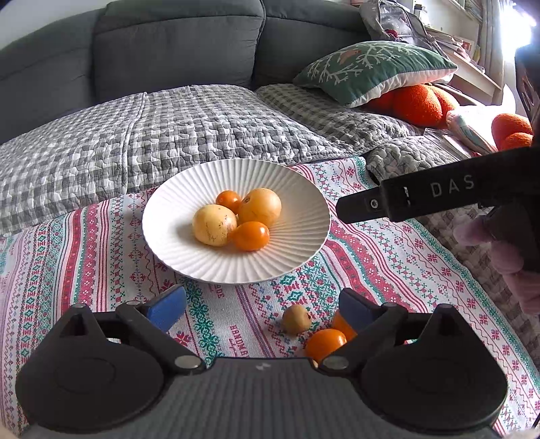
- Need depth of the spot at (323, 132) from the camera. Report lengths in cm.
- roughly 48.2 centimetres
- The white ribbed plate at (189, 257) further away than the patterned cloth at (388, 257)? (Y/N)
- N
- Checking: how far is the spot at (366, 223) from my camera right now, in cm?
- roughly 32.1 centimetres
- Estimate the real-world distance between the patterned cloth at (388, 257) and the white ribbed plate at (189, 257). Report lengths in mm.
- roughly 227 millimetres
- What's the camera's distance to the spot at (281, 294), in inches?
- roughly 9.5 inches
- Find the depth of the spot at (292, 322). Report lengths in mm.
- roughly 204 millimetres
